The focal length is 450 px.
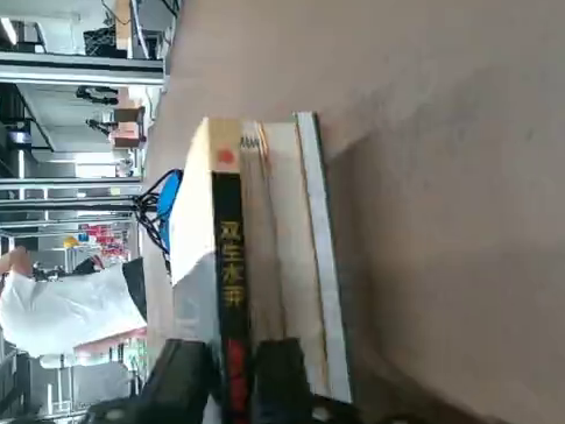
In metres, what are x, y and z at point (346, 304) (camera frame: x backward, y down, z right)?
(-0.193, 0.040, 0.027)

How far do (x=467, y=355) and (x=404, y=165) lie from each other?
0.203 feet

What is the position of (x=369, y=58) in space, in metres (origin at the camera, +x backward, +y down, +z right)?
(-0.171, -0.057, 0.032)

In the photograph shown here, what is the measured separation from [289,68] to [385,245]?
127 millimetres

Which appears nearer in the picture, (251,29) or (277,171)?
(277,171)

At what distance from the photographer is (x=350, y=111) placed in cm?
18.6

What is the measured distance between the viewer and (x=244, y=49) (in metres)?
0.333

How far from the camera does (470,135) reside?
0.406ft

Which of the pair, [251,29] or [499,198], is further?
[251,29]

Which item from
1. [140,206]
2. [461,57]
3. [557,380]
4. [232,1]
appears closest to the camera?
[557,380]

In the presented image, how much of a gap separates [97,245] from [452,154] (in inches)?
192.33

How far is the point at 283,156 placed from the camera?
20.1cm

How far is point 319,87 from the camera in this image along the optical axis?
212mm

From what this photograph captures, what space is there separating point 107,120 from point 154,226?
4.665 meters

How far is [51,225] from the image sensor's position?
15.498ft

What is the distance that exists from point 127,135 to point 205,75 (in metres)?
1.965

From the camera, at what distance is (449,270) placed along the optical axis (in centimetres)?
13.3

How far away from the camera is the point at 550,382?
0.103 metres

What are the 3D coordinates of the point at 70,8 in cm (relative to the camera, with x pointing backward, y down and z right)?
(-549.0, -252.7, -263.5)

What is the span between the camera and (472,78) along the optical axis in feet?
0.402

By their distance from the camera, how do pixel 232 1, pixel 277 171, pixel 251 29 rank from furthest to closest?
pixel 232 1, pixel 251 29, pixel 277 171

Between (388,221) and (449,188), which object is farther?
(388,221)

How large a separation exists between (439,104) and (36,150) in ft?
19.233
